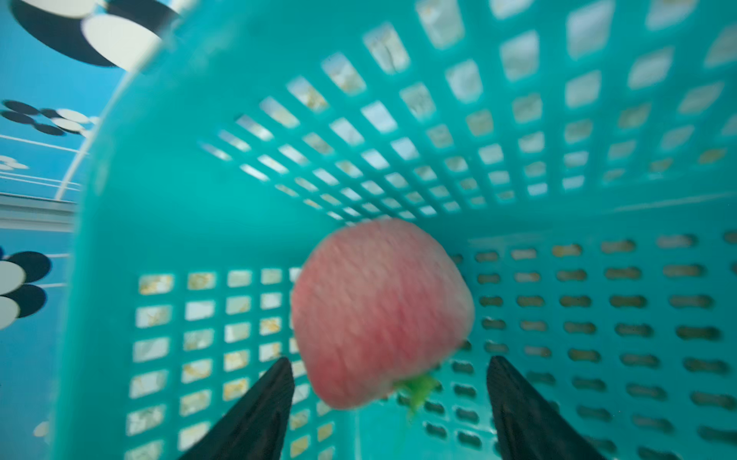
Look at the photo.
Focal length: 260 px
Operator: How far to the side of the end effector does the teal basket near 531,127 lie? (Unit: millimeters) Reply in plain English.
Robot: For the fingers to line up with the teal basket near 531,127, the hand should shift 40 mm right.
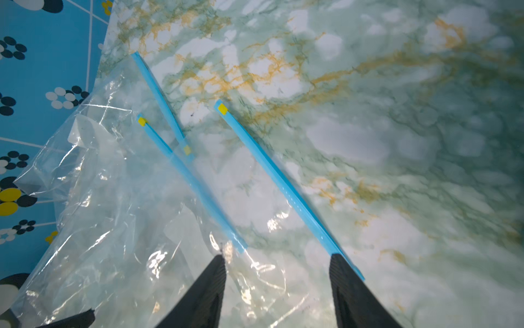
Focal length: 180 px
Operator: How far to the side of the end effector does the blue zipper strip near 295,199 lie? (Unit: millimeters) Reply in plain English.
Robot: For the fingers to line up with the blue zipper strip near 295,199, the hand should shift 25 mm right.
